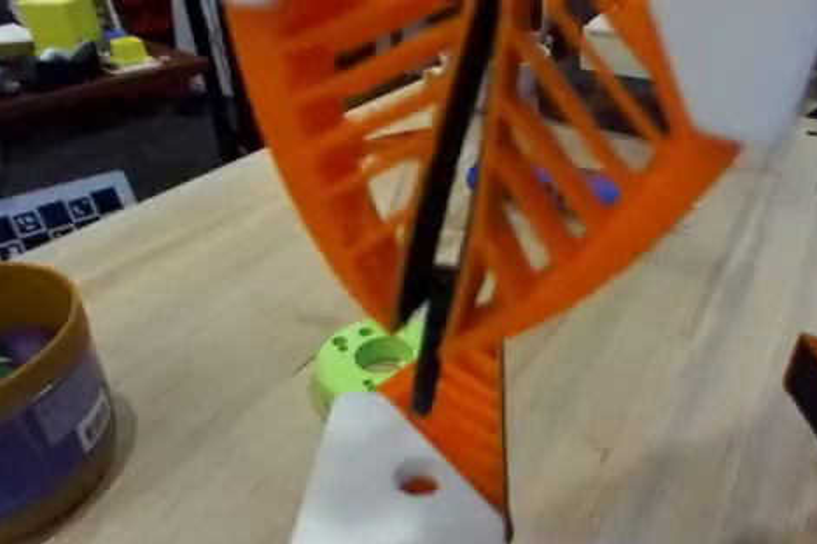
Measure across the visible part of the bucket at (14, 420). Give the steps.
True span ≈ 14.8 cm
Opposite edges: (29, 265), (29, 536)
Span in pixels = 536 - 265 = 271 px
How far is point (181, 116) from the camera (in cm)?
355.6
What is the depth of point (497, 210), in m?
0.120
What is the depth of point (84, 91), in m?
1.295
